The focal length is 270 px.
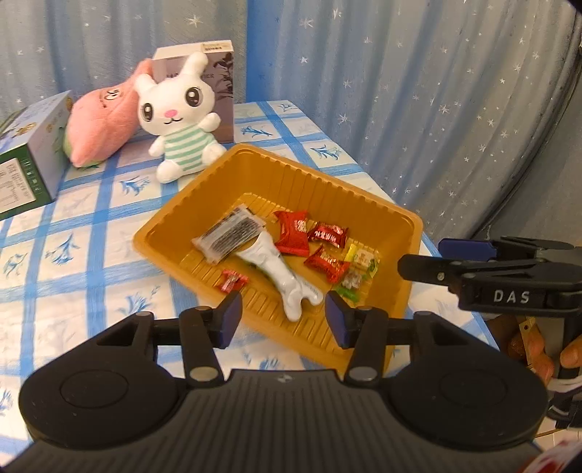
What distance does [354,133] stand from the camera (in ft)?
2.429

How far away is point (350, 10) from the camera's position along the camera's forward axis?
1.529 feet

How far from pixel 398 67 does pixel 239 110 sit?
421mm

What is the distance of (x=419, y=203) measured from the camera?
3.536 feet

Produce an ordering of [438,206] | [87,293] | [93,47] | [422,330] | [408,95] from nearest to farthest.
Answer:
[422,330] < [87,293] < [93,47] < [408,95] < [438,206]

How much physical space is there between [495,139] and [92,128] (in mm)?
1230

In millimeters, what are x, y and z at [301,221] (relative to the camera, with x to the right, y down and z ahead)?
(21, -11, 336)

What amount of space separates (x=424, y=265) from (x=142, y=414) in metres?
0.180

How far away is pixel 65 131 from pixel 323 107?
0.633 m

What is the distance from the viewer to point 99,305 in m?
0.259

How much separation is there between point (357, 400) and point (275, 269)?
0.242m

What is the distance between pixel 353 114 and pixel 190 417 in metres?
0.779

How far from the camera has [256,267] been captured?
30.0cm

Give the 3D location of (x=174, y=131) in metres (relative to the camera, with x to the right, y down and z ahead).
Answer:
(-0.161, -0.146, 0.358)

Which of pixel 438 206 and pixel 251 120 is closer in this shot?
pixel 251 120

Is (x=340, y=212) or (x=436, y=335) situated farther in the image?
(x=340, y=212)

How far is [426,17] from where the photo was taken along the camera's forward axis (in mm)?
458

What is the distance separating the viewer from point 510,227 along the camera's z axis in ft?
2.750

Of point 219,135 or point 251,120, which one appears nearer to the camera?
point 219,135

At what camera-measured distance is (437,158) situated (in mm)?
871

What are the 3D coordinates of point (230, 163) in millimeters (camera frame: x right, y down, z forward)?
(-72, -89, 350)

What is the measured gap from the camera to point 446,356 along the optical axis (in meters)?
0.060

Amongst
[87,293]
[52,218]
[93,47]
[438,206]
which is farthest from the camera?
[438,206]
